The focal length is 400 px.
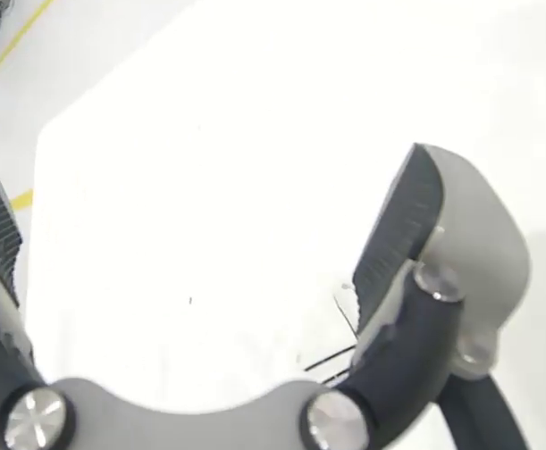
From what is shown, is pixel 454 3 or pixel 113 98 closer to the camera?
pixel 454 3

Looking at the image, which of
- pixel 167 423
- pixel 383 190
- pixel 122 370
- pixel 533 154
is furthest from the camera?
pixel 122 370

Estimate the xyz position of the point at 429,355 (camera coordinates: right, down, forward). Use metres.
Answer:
(0.024, 0.020, 0.079)

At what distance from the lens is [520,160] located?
29.6cm

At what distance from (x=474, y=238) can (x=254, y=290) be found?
1.131ft

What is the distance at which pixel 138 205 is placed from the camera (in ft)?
1.782

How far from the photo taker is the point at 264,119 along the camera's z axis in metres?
0.417

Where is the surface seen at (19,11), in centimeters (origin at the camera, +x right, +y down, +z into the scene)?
(-219.9, -184.3, 282.4)

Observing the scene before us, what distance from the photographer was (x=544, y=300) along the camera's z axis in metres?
0.295

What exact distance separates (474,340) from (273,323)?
0.331 meters

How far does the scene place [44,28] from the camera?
2488 millimetres

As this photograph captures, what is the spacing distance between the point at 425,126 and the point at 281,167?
13.5cm

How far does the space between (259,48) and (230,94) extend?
0.062 metres

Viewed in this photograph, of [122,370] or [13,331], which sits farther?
[122,370]

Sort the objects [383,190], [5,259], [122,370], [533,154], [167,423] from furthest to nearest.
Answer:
[122,370] → [383,190] → [533,154] → [5,259] → [167,423]

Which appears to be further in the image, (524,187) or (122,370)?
(122,370)

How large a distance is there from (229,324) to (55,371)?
40.6 cm

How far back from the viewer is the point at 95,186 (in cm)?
61.5

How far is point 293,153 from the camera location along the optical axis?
39.7 cm

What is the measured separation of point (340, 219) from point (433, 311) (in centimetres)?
28.9

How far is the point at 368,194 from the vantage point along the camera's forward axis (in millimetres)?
354

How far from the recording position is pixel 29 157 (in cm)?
266.6

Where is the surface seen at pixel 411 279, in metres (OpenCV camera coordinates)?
(0.025, 0.009, 0.085)
